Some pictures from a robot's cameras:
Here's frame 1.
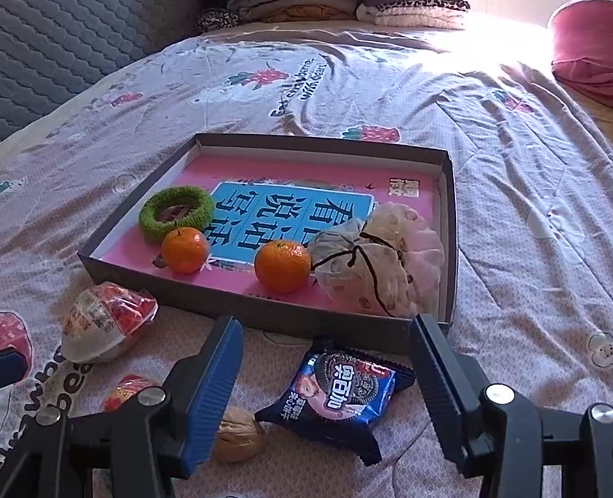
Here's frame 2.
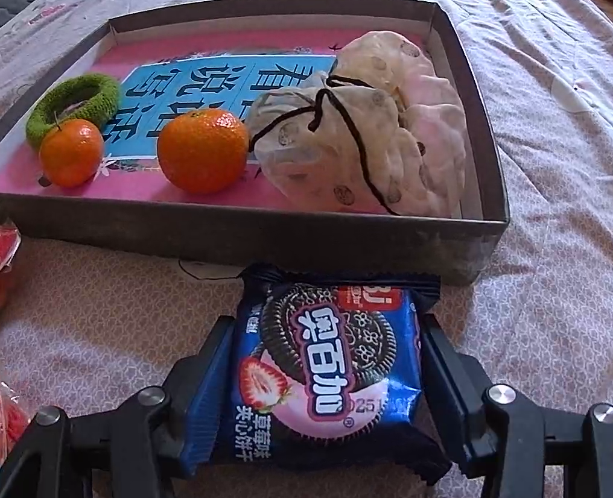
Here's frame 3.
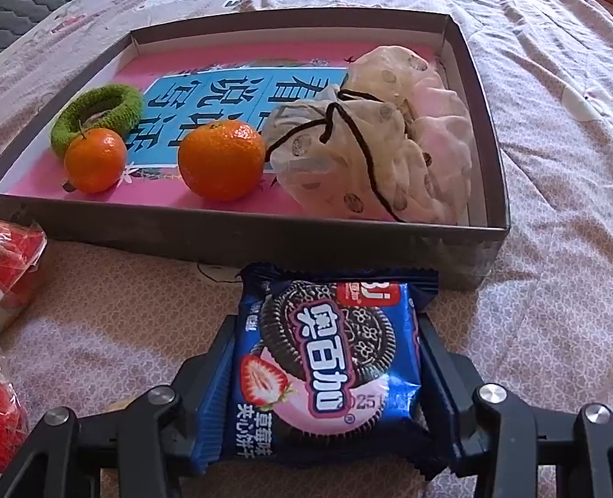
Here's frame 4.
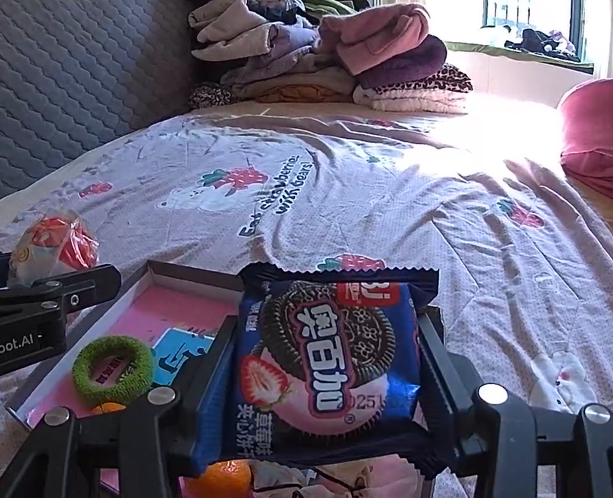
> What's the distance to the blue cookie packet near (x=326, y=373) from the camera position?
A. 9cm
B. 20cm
A.
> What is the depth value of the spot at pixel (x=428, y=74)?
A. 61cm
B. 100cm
B.
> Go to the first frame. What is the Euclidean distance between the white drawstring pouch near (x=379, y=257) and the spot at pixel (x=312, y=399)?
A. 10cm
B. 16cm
A.
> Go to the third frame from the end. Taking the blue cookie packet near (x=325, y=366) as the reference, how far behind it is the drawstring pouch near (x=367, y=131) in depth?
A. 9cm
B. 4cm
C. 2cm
C.
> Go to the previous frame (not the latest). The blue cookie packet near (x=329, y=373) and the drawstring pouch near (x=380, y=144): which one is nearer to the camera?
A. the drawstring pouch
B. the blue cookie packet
B.
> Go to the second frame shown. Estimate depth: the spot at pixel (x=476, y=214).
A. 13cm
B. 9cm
A.
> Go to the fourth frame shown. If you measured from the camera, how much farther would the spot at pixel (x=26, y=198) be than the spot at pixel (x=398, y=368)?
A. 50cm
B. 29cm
A.
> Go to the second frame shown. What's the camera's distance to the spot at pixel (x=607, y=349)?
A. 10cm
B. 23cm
A.
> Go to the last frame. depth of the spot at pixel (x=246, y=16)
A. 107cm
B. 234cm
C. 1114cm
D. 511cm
A.
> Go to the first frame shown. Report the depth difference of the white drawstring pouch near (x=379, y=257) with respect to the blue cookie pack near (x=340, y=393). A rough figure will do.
4cm
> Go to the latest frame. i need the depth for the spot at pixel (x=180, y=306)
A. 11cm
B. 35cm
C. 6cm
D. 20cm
B.
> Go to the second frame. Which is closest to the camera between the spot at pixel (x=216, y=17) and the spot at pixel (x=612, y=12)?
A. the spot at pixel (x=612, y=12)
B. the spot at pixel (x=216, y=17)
B.
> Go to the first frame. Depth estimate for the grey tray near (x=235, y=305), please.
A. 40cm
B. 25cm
B.
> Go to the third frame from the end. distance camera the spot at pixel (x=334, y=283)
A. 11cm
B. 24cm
A.
